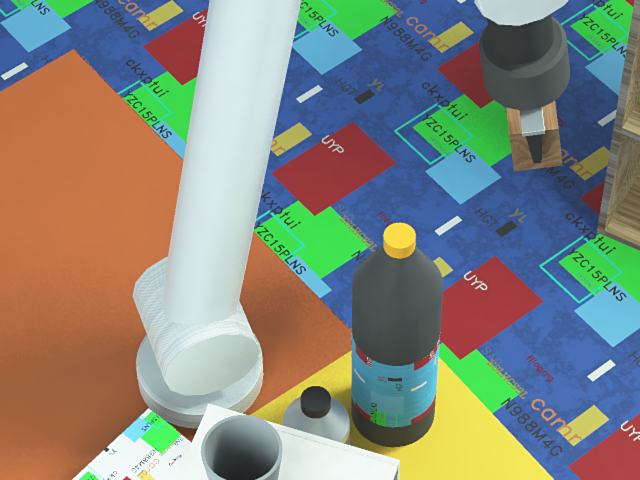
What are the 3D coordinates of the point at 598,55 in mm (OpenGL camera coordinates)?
(486, 322, -3729)

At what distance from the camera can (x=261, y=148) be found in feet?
6.393

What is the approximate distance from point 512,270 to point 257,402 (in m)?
1.264

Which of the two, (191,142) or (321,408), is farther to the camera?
(321,408)

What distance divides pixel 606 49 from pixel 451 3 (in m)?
0.289

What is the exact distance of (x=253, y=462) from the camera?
185.6cm

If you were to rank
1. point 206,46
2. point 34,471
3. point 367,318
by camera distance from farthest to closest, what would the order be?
1. point 34,471
2. point 367,318
3. point 206,46

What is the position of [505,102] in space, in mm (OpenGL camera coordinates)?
(177, 131, -2043)

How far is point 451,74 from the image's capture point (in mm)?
3706

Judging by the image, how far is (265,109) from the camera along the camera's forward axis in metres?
1.904

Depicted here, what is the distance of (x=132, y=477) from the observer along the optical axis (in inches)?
83.87

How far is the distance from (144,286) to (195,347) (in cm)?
10.0

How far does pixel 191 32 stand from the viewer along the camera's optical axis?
376.8 centimetres

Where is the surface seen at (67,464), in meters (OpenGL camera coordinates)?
(-0.262, -0.233, -2.214)

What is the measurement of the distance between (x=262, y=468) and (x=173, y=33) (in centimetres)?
200.3

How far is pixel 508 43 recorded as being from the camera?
1.982 meters

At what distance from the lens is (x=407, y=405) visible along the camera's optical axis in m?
2.160

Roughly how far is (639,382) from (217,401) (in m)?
1.266

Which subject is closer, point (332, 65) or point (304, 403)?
point (304, 403)

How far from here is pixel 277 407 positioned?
2.253m

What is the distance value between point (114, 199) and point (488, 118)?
1.343 meters

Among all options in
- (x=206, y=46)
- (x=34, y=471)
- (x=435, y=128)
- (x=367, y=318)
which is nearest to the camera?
(x=206, y=46)
